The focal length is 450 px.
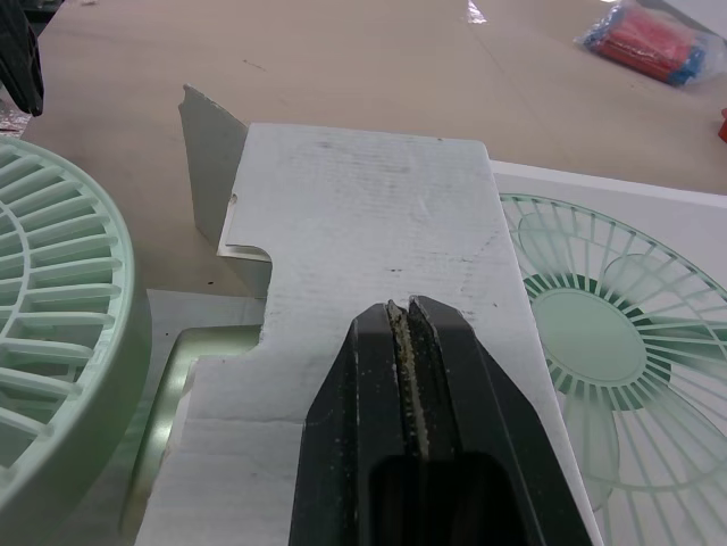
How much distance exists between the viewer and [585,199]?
15.1 centimetres

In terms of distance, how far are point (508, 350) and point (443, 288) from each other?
0.074 ft

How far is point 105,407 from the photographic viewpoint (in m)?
0.090

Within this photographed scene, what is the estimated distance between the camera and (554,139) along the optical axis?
34.7cm

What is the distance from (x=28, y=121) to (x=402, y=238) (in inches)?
9.97

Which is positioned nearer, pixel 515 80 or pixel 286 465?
pixel 286 465

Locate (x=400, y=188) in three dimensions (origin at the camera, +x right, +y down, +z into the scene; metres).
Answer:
(0.011, -0.026, 0.141)

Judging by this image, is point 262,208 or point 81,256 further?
point 262,208

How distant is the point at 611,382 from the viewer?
12.1cm

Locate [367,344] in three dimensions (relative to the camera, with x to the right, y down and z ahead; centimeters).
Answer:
(0.1, 1.2, 7.4)

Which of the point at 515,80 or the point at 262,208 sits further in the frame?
the point at 515,80

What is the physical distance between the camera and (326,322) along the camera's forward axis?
10.9 cm

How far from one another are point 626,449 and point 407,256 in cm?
7.4

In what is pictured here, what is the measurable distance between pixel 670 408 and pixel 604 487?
0.033 meters

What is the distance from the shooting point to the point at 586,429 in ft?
0.378

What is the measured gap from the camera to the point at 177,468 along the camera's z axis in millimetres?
85

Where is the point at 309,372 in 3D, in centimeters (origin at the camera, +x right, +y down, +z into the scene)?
(-1.2, 2.2, 10.1)

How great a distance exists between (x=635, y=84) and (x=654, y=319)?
0.432 meters

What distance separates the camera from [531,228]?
0.482ft

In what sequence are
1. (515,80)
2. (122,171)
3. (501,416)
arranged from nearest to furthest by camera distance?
(501,416) < (122,171) < (515,80)

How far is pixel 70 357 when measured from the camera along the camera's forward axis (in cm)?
9.1

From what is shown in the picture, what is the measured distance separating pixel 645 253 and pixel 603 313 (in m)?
0.029

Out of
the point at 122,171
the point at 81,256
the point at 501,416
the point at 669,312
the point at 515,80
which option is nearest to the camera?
the point at 501,416
